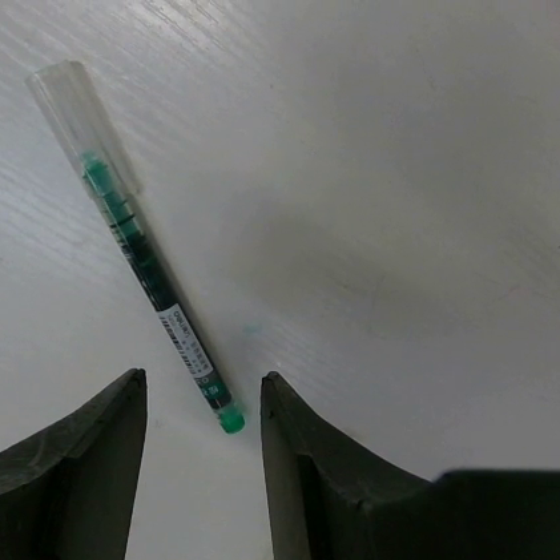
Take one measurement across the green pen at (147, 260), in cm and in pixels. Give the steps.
Real size ≈ 14.2 cm
Edges: (50, 66), (233, 432)
Size in pixels = sqrt((233 - 50)^2 + (432 - 66)^2) = 409 px
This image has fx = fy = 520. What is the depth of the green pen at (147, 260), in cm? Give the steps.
Depth = focal length * real size / size in pixels = 520 * 14.2 / 409 = 18.1 cm
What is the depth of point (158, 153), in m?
0.165
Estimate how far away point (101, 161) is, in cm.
16.7
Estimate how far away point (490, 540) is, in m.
0.031
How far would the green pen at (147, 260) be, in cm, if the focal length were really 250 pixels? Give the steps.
Depth = focal length * real size / size in pixels = 250 * 14.2 / 409 = 8.7 cm
